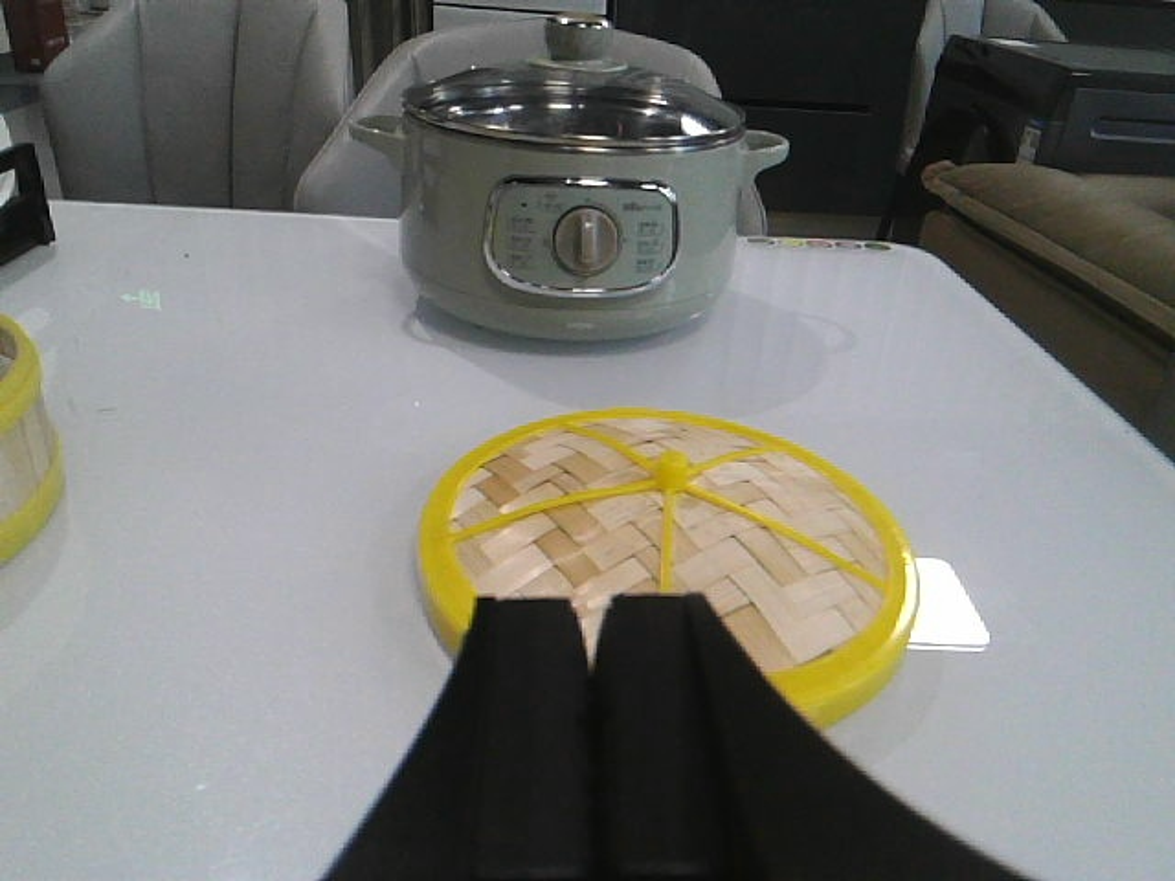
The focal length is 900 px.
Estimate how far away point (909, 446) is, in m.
0.522
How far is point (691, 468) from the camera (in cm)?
40.6
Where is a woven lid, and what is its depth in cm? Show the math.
Position in the image: (584, 509)
Edges: (430, 501), (915, 601)
Apparent size = √((915 − 430)² + (601 − 501)²) = 495 px
True size ≈ 21.1 cm
Distance from the camera = focal length × true size / apparent size = 900 × 21.1 / 495 = 38.4 cm
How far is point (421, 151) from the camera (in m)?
0.575
